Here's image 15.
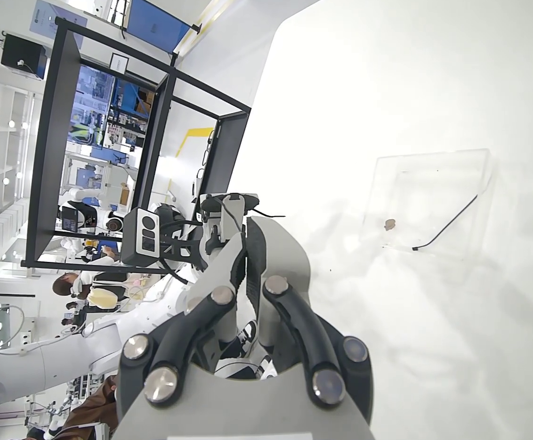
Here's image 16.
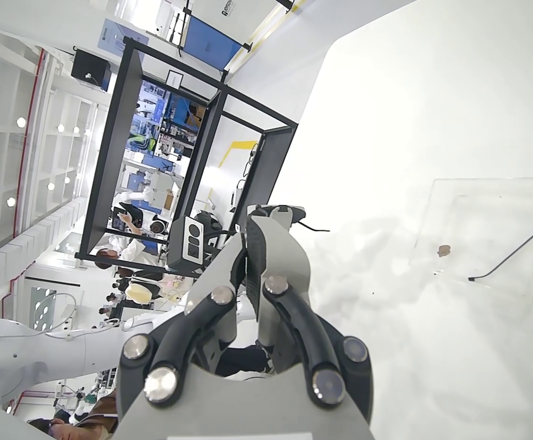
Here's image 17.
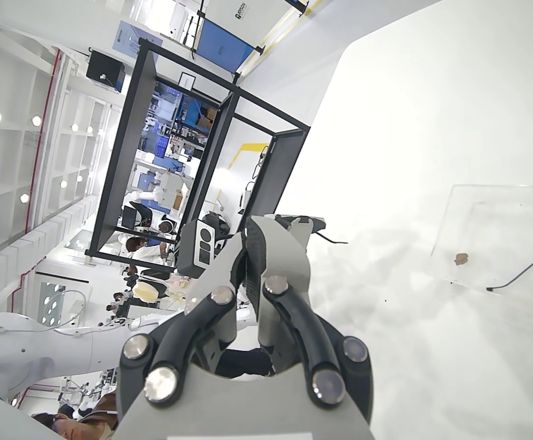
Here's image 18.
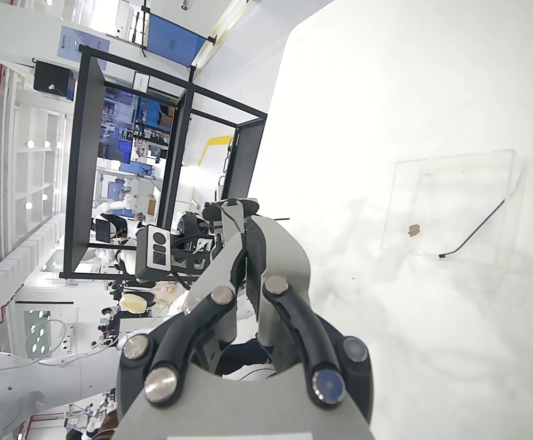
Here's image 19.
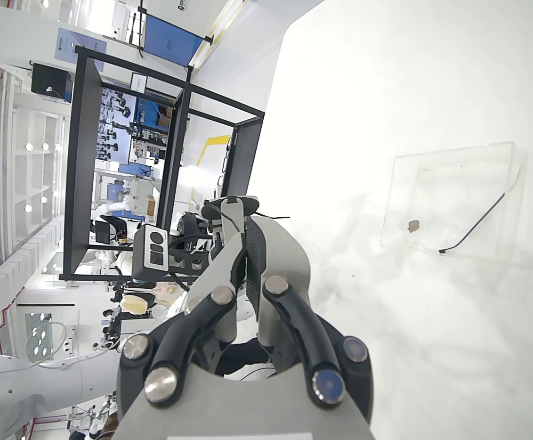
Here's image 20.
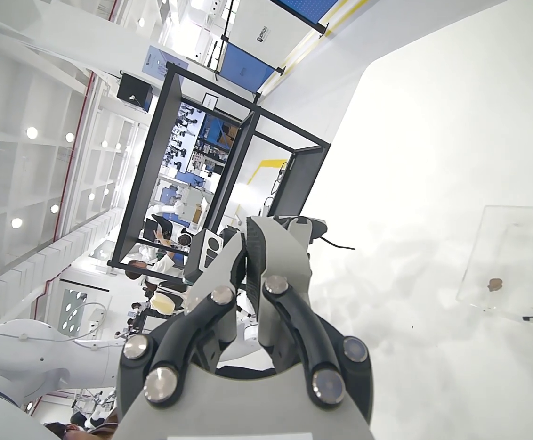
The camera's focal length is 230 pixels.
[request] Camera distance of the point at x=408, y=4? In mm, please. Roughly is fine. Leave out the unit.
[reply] 1537
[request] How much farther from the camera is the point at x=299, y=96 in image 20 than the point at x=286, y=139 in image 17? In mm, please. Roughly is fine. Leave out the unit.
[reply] 1715
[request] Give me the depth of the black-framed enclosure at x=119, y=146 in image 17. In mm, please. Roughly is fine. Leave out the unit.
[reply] 762
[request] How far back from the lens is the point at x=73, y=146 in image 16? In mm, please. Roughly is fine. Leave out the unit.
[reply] 4575
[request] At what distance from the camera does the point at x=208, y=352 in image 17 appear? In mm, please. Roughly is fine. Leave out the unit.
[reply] 77
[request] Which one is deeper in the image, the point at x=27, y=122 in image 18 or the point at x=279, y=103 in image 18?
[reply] point at x=27, y=122 in image 18
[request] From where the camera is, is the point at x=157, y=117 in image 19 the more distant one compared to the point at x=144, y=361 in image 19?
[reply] Yes.
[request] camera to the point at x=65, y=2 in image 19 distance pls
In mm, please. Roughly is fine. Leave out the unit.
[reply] 3349
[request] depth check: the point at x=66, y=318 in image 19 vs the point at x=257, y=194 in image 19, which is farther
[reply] point at x=66, y=318 in image 19
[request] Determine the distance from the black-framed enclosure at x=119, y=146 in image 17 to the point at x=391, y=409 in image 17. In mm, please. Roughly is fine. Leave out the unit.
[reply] 955
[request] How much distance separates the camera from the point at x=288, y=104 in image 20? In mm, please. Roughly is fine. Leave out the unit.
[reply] 3130
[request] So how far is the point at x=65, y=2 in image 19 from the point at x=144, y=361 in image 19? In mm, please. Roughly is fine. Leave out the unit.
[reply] 6164
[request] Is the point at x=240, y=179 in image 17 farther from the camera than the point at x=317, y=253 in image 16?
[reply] Yes.
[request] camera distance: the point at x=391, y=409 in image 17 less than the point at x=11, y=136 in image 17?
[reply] Yes.
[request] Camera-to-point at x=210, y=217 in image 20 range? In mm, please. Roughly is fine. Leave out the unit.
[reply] 1094
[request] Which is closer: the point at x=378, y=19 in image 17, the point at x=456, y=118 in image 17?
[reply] point at x=456, y=118 in image 17
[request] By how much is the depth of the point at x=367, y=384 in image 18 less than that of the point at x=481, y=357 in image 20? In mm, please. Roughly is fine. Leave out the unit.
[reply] 145
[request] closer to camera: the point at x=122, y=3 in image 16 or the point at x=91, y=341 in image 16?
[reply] point at x=91, y=341 in image 16
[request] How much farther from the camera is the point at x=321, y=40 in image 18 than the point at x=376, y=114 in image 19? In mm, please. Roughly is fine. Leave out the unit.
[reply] 133
